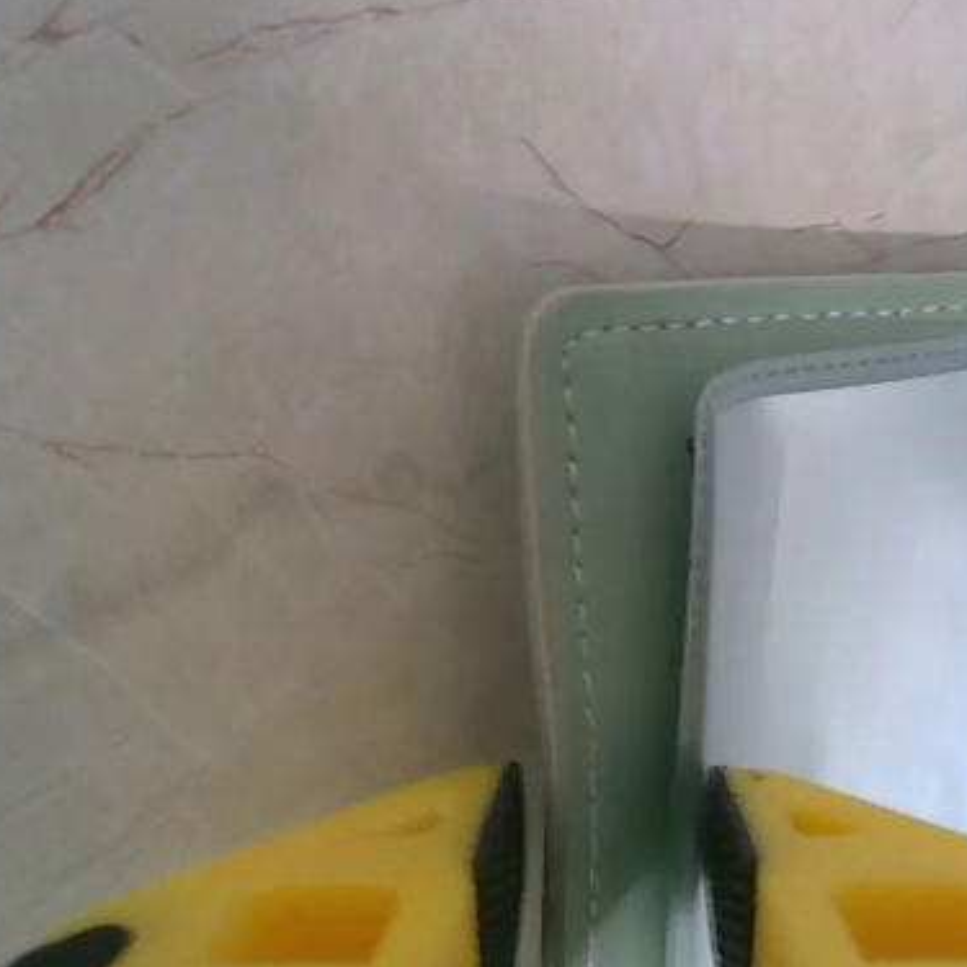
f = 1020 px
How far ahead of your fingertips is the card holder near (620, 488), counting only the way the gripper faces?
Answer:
Roughly 0.013 m.
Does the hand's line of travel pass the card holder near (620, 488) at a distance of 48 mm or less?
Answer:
yep
